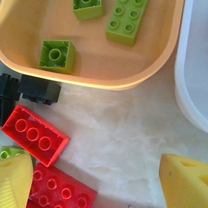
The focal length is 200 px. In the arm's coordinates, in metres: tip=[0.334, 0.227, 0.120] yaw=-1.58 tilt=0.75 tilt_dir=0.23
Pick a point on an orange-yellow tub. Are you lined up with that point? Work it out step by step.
Orange-yellow tub: at (29, 12)
Where the gripper would land if lowered straight down: (119, 153)
Error right in the picture ≈ -0.090 m
Error up in the picture ≈ 0.153 m
Picture right, in the arm's axes = (cos(yaw), sin(yaw)) = (cos(-1.58), sin(-1.58)) = (-0.009, -1.000)
Picture up, in the arm's axes = (-sin(yaw), cos(yaw)) = (1.000, -0.009)
Move = error right * picture right + error up * picture up = -0.090 * (-0.009, -1.000) + 0.153 * (1.000, -0.009) = (0.154, 0.089) m
New position = tip + move = (0.334, 0.227) + (0.154, 0.089) = (0.488, 0.316) m
Distance to move = sqrt(0.154^2 + 0.089^2) = 0.178 m
Lined up (within 0.02 m)? 0.178 >= 0.02, so no
